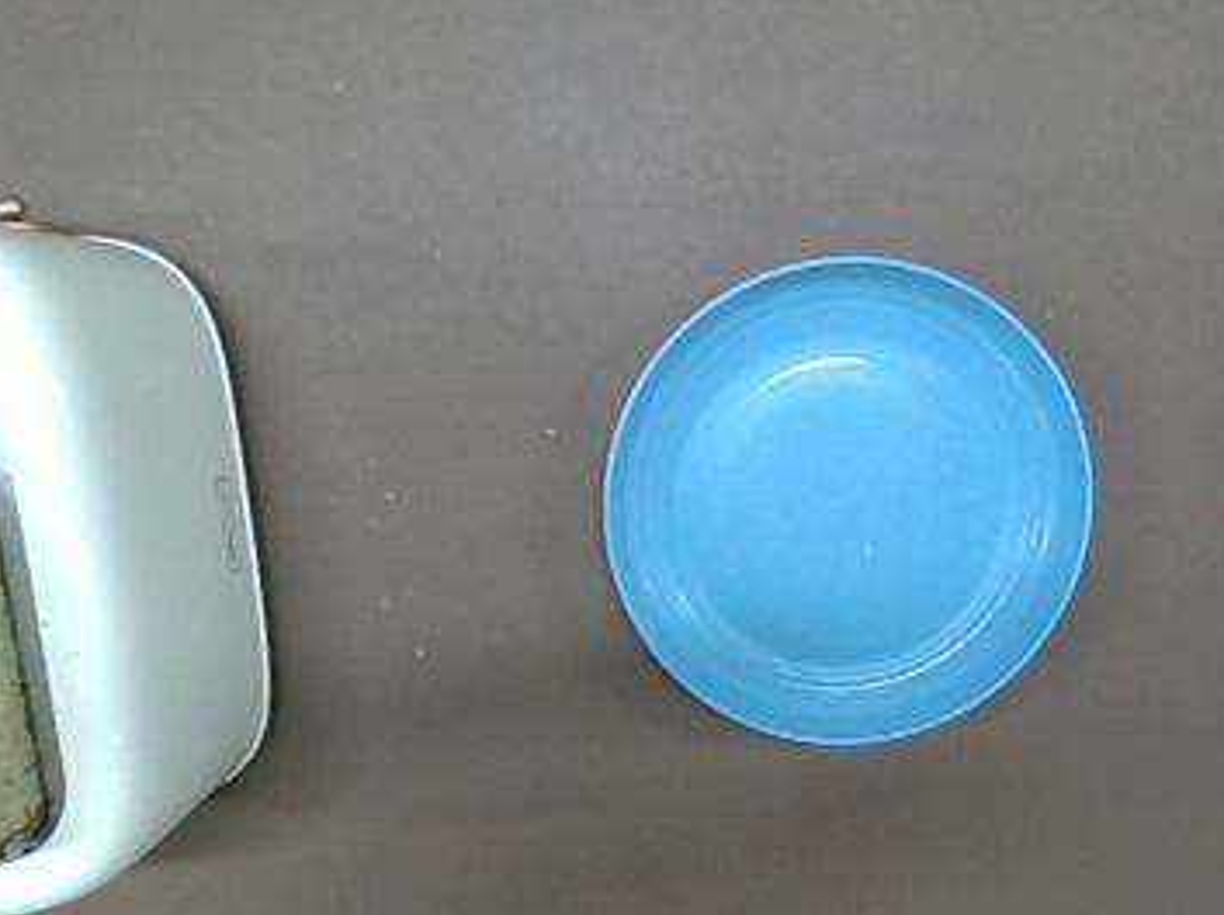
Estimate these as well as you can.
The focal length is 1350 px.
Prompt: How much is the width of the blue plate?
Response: 19.9 cm

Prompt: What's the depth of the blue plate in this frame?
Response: 56.2 cm

